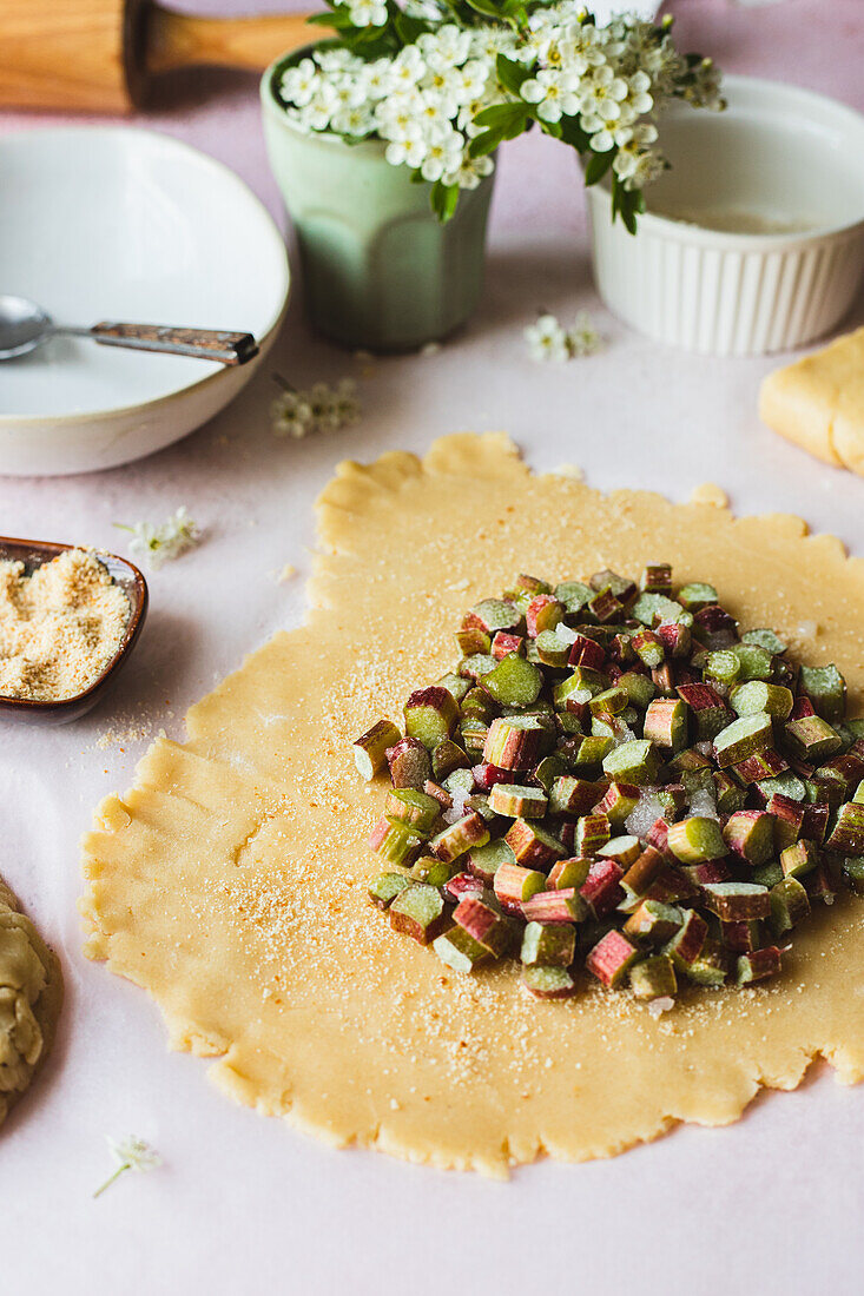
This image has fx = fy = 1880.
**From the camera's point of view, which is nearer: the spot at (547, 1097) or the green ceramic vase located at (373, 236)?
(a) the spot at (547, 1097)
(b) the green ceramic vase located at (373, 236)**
(a) the spot at (547, 1097)

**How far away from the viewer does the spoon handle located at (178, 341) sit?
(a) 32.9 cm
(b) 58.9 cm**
(b) 58.9 cm

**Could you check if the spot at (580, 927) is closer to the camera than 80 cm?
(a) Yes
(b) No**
(a) Yes

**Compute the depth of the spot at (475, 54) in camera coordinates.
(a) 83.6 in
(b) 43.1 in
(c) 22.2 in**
(c) 22.2 in

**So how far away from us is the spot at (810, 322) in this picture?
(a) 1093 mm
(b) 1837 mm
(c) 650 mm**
(c) 650 mm

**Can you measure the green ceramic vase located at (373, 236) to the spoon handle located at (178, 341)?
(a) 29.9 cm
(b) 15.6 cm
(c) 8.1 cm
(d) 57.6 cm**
(c) 8.1 cm

